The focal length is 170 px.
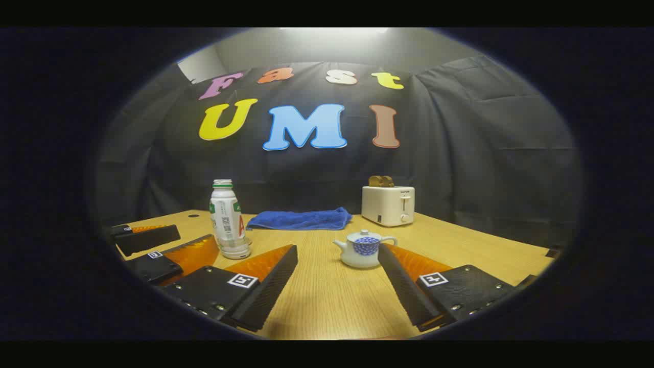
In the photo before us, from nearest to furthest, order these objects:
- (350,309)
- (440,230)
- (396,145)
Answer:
(350,309), (440,230), (396,145)

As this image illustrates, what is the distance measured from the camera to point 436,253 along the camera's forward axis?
0.258m

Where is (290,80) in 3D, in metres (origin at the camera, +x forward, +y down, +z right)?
(0.676, -0.674, -0.208)

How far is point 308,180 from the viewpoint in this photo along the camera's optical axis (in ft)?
2.195

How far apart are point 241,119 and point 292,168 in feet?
1.311

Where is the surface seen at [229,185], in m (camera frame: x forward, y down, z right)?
(0.249, -0.007, -0.176)

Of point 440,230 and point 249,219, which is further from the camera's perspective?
point 249,219

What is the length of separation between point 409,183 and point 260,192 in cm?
69.4

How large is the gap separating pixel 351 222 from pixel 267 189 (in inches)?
15.10

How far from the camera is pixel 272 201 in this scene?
0.668 metres

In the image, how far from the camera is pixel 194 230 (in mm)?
360

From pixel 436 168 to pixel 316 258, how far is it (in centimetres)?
68.8

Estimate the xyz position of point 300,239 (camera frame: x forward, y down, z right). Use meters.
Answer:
(0.402, 0.152, -0.073)

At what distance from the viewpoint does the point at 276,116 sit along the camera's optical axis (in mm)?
652

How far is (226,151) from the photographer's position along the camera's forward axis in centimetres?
63.1

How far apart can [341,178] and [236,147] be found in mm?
509

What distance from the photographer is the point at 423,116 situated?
0.678m

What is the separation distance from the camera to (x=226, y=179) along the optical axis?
2.097 ft

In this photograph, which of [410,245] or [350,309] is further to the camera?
[410,245]

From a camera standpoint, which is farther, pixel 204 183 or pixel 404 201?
pixel 204 183

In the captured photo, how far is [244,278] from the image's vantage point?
0.069 m

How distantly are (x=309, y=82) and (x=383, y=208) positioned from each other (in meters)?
0.795

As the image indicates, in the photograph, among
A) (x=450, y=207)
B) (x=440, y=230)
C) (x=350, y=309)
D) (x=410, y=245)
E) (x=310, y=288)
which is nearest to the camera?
(x=350, y=309)
